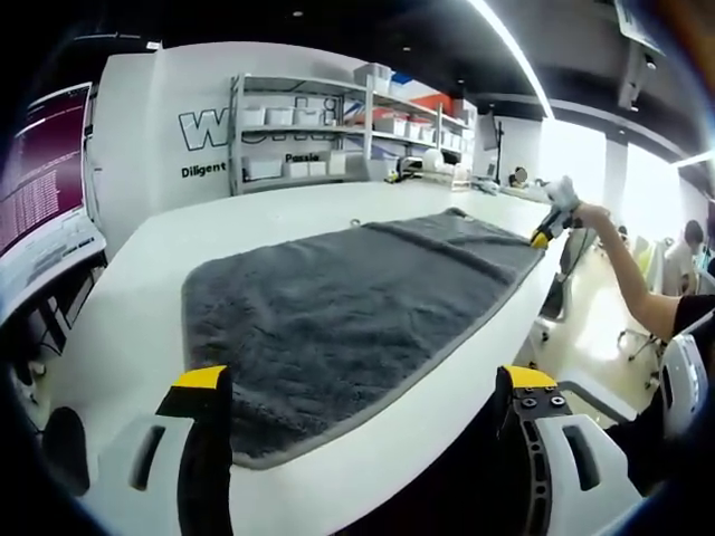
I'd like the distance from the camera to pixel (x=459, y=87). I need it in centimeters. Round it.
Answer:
355
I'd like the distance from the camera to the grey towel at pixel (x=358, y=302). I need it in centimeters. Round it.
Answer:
25
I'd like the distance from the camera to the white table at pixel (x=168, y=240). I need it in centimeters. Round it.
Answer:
44
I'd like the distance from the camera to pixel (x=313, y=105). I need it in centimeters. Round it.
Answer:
253
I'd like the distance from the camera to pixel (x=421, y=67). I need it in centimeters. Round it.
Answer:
286
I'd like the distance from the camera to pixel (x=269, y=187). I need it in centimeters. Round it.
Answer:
239
